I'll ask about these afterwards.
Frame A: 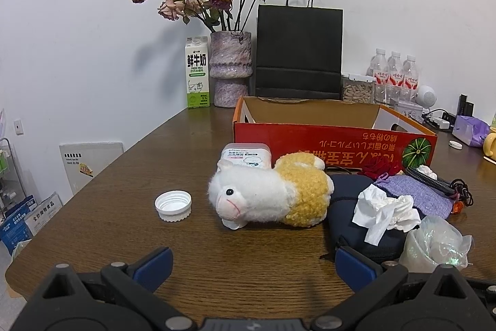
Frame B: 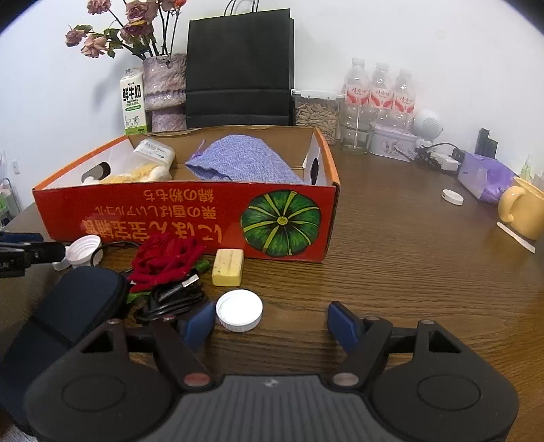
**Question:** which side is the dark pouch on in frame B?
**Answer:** left

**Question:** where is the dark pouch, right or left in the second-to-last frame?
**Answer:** right

